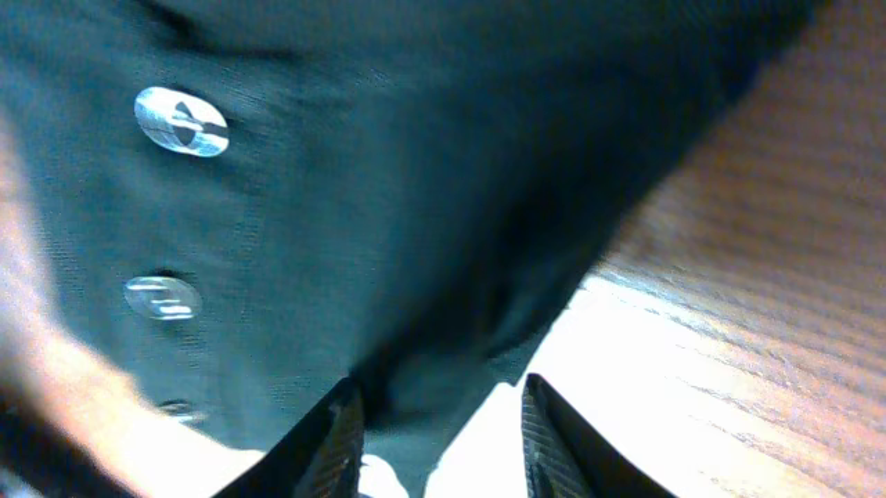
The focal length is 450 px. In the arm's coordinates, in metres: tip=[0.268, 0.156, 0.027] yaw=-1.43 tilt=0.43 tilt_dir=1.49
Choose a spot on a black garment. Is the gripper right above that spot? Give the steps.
Black garment: at (416, 208)
Spot straight below the gripper: (493, 329)
Gap right in the image ≈ -0.023 m
Gap up in the image ≈ 0.035 m
Image right, in the arm's axes = (cos(yaw), sin(yaw)) = (cos(-1.43), sin(-1.43)) = (0.140, -0.990)
Image up, in the arm's axes = (-sin(yaw), cos(yaw)) = (0.990, 0.140)
Move = gap right × image right + gap up × image up = -0.023 × (0.140, -0.990) + 0.035 × (0.990, 0.140) = (0.031, 0.028) m
Goal = tip + move = (0.268, 0.156) + (0.031, 0.028) = (0.299, 0.184) m
Length of the move = √(0.031² + 0.028²) = 0.042 m
Lined up (within 0.02 m)? 0.042 ≥ 0.02, so no
